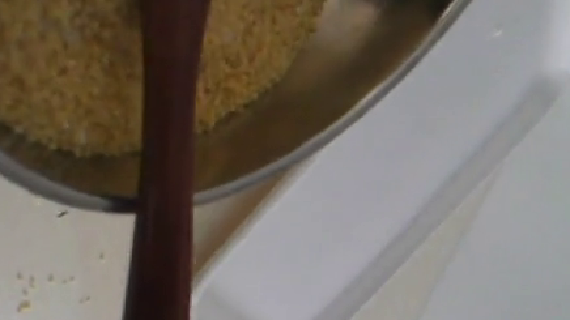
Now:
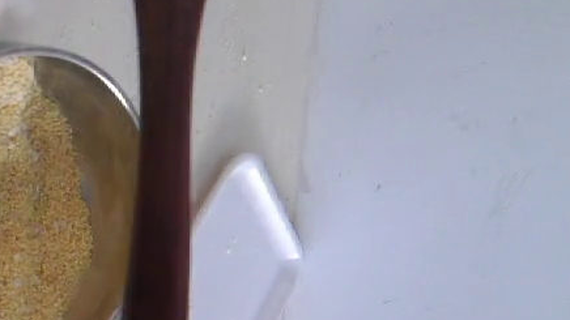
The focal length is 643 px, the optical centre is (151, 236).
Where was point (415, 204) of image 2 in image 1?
out of view
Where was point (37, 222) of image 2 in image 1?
out of view
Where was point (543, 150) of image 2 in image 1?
out of view
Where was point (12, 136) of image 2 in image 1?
out of view
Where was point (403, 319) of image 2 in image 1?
out of view
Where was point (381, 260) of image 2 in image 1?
out of view
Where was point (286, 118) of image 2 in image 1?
out of view
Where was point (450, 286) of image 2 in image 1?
out of view
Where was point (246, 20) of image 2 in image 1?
out of view
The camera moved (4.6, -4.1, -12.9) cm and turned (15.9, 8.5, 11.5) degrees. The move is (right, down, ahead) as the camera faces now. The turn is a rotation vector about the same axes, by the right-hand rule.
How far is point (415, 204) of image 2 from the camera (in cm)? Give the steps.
Same point in image 1: out of view, so can't triangulate
Estimated depth ≈ 47.8 cm
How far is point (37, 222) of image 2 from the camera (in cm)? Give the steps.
Same point in image 1: out of view, so can't triangulate
Estimated depth ≈ 26.7 cm
